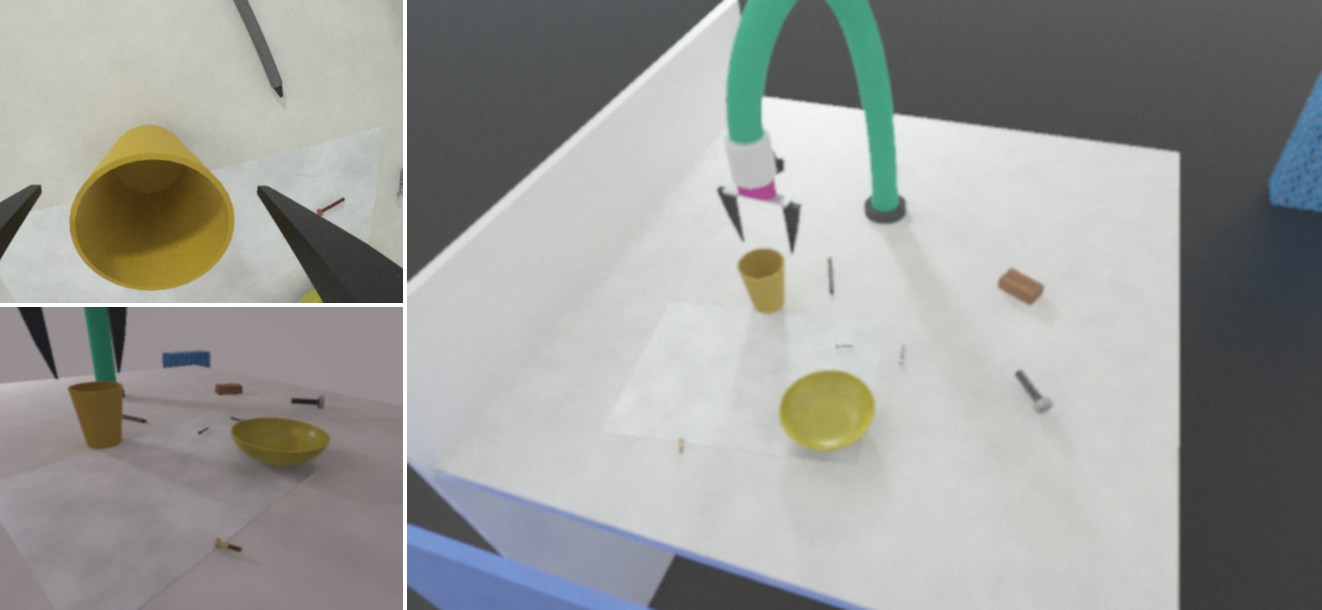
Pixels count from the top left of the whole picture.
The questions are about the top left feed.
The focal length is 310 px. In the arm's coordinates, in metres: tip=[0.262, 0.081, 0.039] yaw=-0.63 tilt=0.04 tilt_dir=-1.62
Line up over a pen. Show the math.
Pen: at (253, 31)
Going straight down, the gripper lands at: (146, 134)
Offset right in the image ≈ 0.076 m
Offset up in the image ≈ 0.074 m
Image right, in the arm's axes = (cos(yaw), sin(yaw)) = (cos(-0.63), sin(-0.63)) = (0.808, -0.589)
Image up, in the arm's axes = (-sin(yaw), cos(yaw)) = (0.589, 0.808)
Move = offset right × image right + offset up × image up = 0.076 × (0.808, -0.589) + 0.074 × (0.589, 0.808) = (0.105, 0.015) m
Goal = tip + move = (0.262, 0.081) + (0.105, 0.015) = (0.367, 0.096) m
Distance to move = √(0.105² + 0.015²) = 0.106 m
Lined up to begin with (within 0.02 m)? 0.106 ≥ 0.02, so no
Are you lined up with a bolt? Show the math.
Bolt: at (330, 206)
Going straight down, the gripper lands at: (146, 134)
Offset right in the image ≈ 0.176 m
Offset up in the image ≈ -0.076 m
Image right, in the arm's axes = (cos(yaw), sin(yaw)) = (cos(-0.63), sin(-0.63)) = (0.808, -0.589)
Image up, in the arm's axes = (-sin(yaw), cos(yaw)) = (0.589, 0.808)
Move = offset right × image right + offset up × image up = 0.176 × (0.808, -0.589) + (-0.076) × (0.589, 0.808) = (0.097, -0.165) m
Goal = tip + move = (0.262, 0.081) + (0.097, -0.165) = (0.359, -0.084) m
Distance to move = √(0.097² + (-0.165)²) = 0.191 m
Lined up (within 0.02 m)? 0.191 ≥ 0.02, so no
